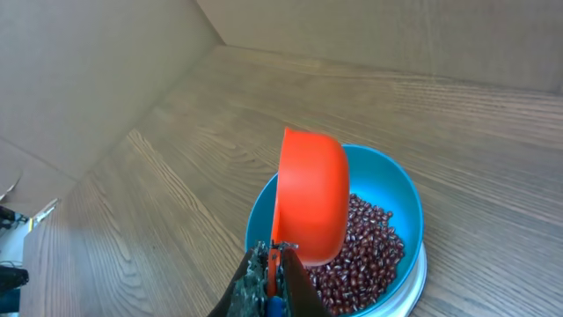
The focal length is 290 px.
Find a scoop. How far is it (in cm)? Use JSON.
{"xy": [310, 198], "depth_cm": 11.9}
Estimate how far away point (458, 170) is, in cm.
32.9
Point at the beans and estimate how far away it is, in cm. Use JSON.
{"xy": [365, 246], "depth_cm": 27.7}
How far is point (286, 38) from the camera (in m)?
0.628
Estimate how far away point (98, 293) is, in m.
0.508
